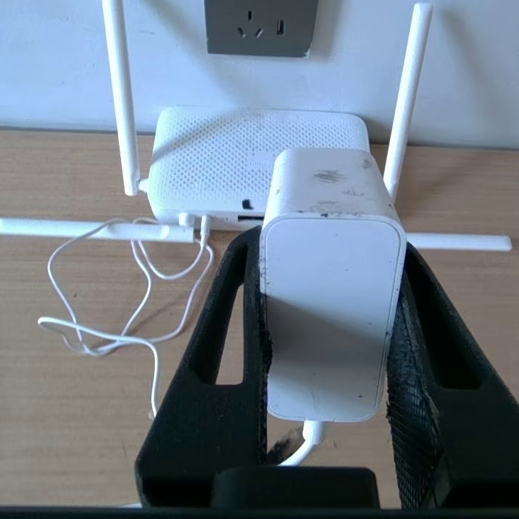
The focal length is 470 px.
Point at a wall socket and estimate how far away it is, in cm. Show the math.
Pixel: (255, 27)
Edges: (206, 28), (313, 28)
Span in the image = 313 - 206 = 107 px
Real span: about 8.1 cm
Distance = focal length * real span / span in the image = 470 * 8.1 / 107 = 35.6 cm
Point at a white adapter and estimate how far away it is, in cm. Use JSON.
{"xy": [332, 235], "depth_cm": 9.8}
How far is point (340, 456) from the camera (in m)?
0.33
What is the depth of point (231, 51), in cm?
36.7
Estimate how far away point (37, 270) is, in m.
0.40
